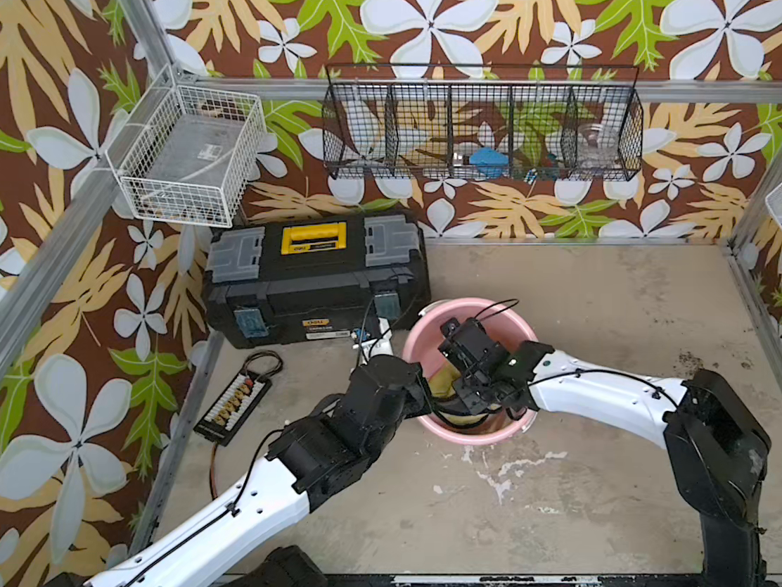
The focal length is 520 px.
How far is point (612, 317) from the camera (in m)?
1.092
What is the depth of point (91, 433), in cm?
74.9
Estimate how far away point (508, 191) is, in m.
1.163
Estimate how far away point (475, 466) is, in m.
0.889
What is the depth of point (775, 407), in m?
0.968
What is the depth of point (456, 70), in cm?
93.9
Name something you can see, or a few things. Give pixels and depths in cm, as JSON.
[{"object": "white wire basket", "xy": [188, 154], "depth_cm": 87.8}, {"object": "blue item in basket", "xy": [489, 161], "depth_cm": 96.2}, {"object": "black wire basket", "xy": [406, 120], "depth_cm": 99.2}]
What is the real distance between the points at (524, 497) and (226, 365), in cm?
62.7
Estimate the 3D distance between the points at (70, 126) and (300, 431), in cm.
54.7
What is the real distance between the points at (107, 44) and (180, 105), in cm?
14.5
